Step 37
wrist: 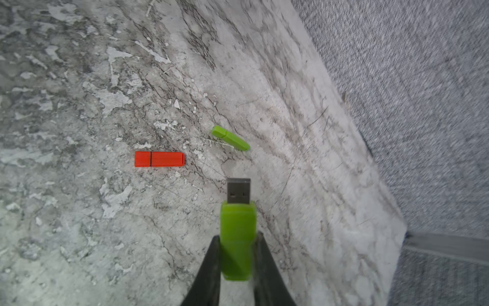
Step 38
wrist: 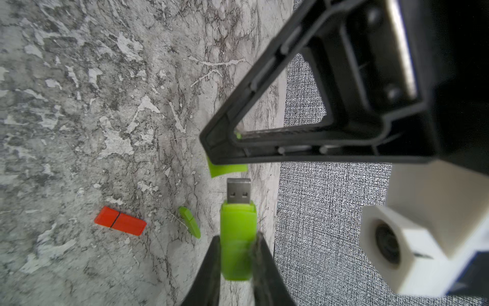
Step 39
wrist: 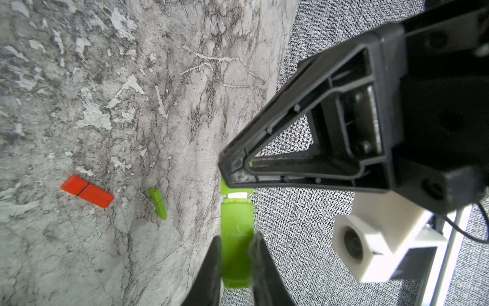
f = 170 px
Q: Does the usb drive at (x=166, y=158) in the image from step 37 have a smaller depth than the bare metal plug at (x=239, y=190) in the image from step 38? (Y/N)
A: N
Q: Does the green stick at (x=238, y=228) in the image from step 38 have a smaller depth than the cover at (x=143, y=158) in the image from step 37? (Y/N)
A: Y
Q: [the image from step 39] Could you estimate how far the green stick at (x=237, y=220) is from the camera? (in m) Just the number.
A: 0.088
